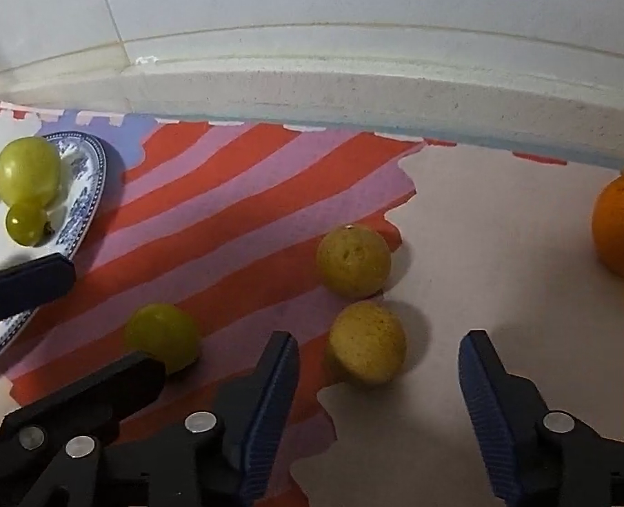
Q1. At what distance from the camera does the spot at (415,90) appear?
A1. It's 0.182 m away.

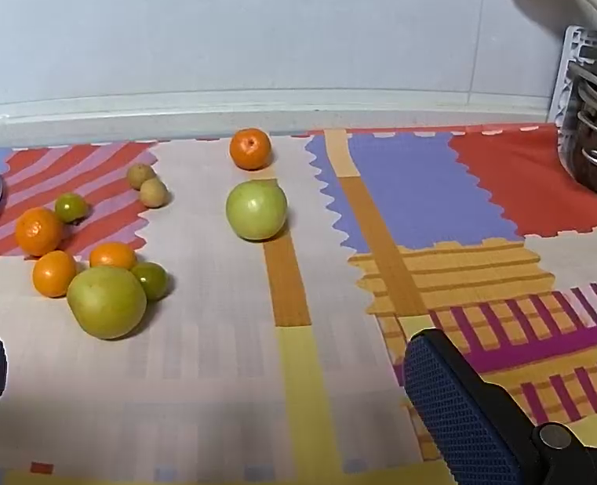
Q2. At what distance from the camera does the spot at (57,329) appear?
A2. It's 0.300 m away.

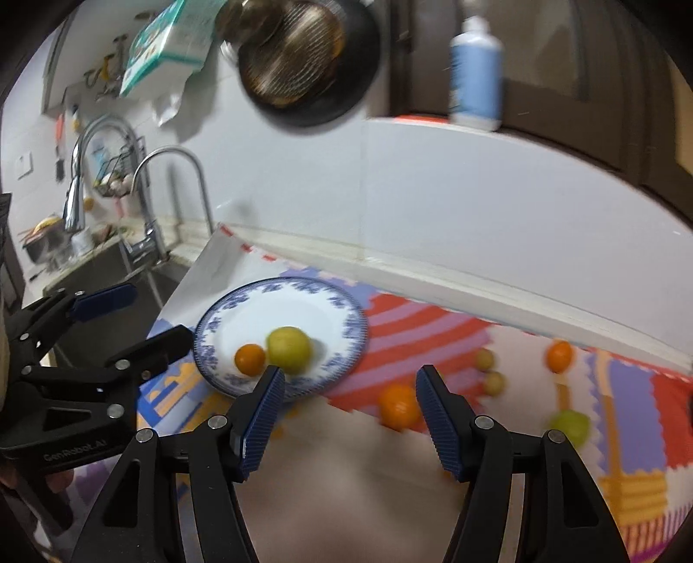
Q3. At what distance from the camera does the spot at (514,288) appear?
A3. It's 0.311 m away.

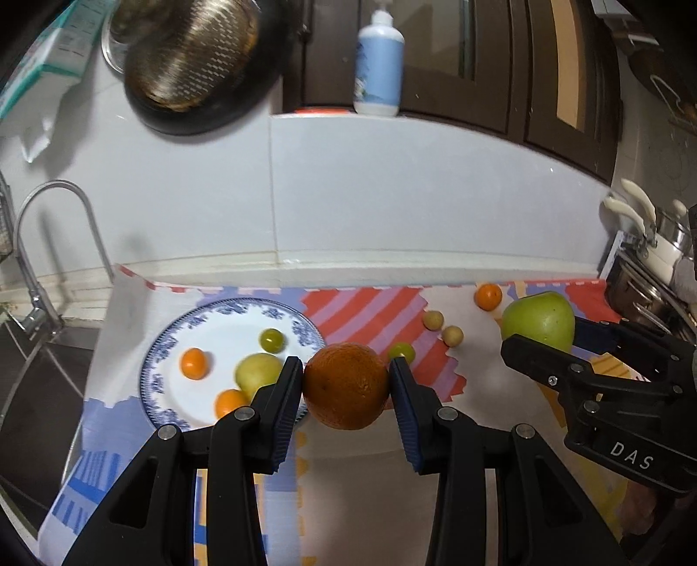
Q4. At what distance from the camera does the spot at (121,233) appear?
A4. It's 0.307 m away.

